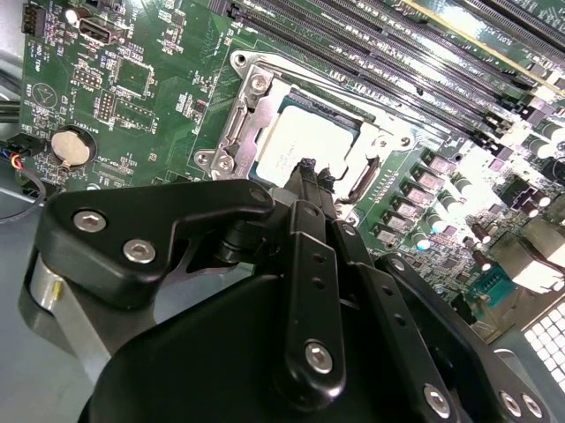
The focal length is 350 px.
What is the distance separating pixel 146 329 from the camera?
69mm

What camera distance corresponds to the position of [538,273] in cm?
19.2

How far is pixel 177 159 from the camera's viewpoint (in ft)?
0.635

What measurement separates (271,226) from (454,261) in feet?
0.538

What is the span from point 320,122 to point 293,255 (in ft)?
0.330

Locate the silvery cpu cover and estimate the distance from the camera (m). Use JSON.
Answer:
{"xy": [238, 119], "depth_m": 0.175}

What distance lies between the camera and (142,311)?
72 mm

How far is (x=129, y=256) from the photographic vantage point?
0.223ft

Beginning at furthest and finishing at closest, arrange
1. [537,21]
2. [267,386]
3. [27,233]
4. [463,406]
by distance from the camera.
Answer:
[27,233], [537,21], [463,406], [267,386]

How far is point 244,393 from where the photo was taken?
0.058m

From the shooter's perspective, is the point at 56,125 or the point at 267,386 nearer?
the point at 267,386

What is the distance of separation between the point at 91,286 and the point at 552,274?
0.226 metres

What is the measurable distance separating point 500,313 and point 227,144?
201 mm

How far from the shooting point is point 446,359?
96 mm

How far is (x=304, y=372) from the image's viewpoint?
0.058 metres

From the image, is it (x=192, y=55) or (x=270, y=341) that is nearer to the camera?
(x=270, y=341)

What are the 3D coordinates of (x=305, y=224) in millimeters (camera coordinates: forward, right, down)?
(109, 7, 5)

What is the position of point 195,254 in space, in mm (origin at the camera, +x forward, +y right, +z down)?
(103, -25, 13)
